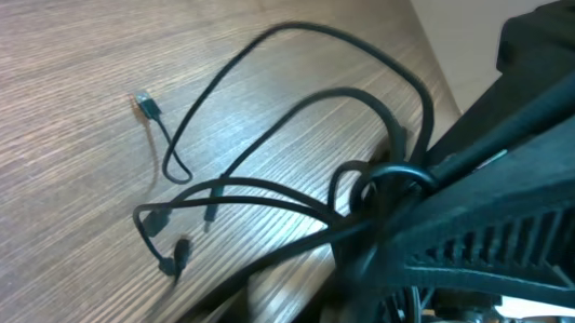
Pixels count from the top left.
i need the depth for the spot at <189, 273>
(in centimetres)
about 33.2 cm
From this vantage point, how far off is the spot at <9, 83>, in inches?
about 10.8 in
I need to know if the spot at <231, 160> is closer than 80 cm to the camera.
yes
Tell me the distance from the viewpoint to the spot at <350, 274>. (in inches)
about 3.6 in
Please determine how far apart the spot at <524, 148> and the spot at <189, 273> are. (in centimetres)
about 31.2 cm
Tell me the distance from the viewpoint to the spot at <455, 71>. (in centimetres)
about 80.8 cm
